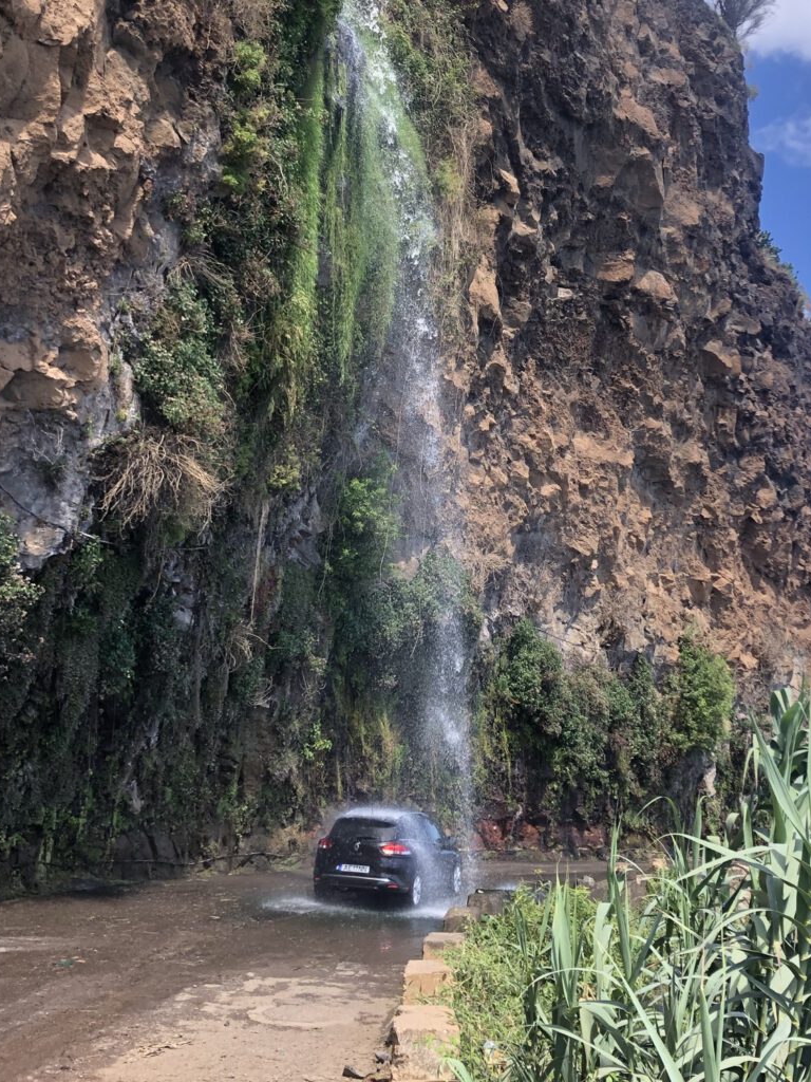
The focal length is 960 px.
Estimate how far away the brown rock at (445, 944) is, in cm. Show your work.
Opposite edges: (422, 943), (462, 943)
Physical size ≈ 32.1 cm
Size in the image = 462 - 422 = 40 px
Distance from the camera = focal length * physical size / size in the image = 960 * 32.1 / 40 = 770.4 cm
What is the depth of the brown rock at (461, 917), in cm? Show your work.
Opposite edges: (442, 919), (476, 919)
Physical size ≈ 30.5 cm
Size in the image = 476 - 442 = 34 px
Distance from the camera = focal length * physical size / size in the image = 960 * 30.5 / 34 = 861.2 cm
